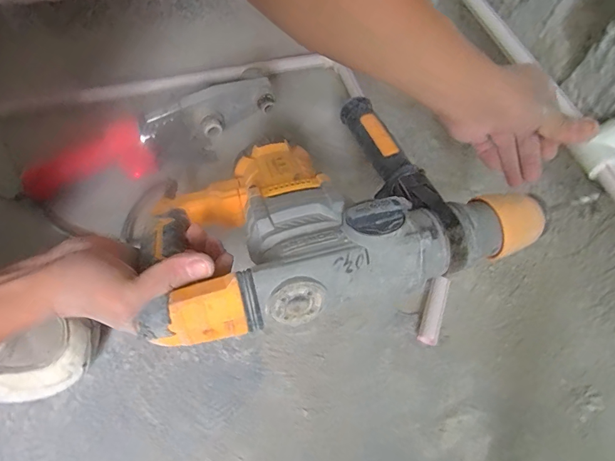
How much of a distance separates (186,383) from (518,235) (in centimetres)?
35.3

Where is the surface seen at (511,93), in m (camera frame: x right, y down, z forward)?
(0.175, -0.118, 0.329)

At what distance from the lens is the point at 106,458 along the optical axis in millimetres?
367

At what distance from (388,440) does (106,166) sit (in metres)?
0.477

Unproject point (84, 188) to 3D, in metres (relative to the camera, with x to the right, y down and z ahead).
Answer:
(-0.294, -0.056, 0.507)

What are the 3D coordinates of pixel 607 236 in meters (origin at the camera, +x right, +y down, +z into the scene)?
(0.299, 0.006, 0.382)

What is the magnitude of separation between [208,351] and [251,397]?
69 millimetres

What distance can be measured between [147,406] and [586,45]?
589mm

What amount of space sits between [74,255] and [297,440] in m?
0.265

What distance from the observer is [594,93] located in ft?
1.234

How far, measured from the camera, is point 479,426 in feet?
1.249

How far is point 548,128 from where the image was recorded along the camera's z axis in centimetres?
35.7

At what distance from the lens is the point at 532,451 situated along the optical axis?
37.0 centimetres

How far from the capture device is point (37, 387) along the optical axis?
1.201ft

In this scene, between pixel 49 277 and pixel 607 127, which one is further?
pixel 607 127

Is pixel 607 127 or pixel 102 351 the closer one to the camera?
pixel 607 127

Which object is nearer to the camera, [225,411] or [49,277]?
[49,277]

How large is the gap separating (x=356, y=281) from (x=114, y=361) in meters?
0.290

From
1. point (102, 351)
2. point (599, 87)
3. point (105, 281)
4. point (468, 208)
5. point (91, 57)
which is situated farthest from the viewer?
point (91, 57)

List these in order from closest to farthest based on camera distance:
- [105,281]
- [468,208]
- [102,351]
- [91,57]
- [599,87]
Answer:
[105,281]
[468,208]
[599,87]
[102,351]
[91,57]

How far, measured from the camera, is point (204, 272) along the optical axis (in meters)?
0.290

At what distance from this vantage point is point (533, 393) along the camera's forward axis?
396 mm

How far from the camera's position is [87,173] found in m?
0.510
